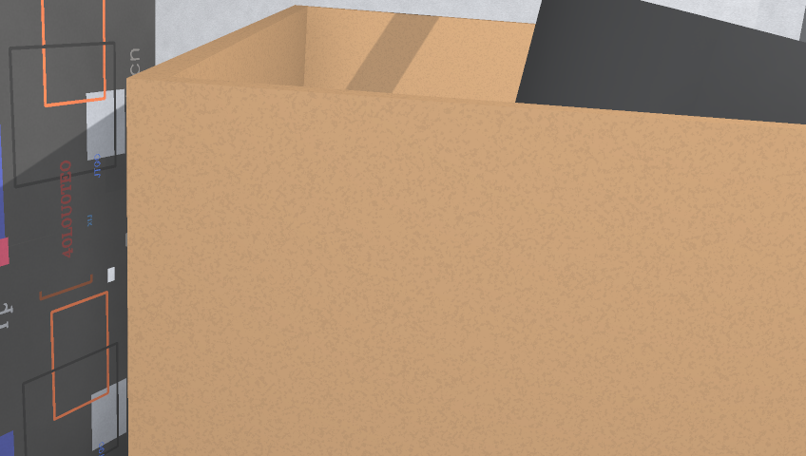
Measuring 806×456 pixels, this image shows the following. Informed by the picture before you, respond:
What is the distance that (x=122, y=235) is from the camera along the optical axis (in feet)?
1.15

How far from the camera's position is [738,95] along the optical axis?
275 millimetres

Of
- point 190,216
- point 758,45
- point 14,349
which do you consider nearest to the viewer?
point 190,216

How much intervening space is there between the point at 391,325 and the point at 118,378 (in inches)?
6.18

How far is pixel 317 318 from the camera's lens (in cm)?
25.4

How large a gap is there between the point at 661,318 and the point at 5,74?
8.27 inches

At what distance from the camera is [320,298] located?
252 millimetres

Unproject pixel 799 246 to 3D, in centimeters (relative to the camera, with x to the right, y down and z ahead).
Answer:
(10.6, 0.5, 24.9)

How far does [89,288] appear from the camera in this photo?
0.34 metres

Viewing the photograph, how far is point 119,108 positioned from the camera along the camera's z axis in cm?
33.6

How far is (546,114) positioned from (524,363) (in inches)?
2.72

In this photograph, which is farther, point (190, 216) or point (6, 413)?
point (6, 413)

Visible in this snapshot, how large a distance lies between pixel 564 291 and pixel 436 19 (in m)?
0.39

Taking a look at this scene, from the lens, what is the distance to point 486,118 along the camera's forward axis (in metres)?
0.24

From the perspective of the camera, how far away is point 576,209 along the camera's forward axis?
0.25 metres

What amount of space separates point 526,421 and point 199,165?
0.11 m

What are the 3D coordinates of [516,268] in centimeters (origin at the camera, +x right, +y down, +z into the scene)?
(3.0, 1.1, 25.0)

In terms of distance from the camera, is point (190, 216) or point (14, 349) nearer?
point (190, 216)

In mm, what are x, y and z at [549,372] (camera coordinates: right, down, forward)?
(41, 40, 259)

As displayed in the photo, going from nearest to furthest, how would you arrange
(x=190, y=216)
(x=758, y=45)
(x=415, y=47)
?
1. (x=190, y=216)
2. (x=758, y=45)
3. (x=415, y=47)

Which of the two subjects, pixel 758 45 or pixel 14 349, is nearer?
pixel 758 45

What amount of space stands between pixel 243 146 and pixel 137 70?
0.394ft

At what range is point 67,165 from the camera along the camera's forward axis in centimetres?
32.0
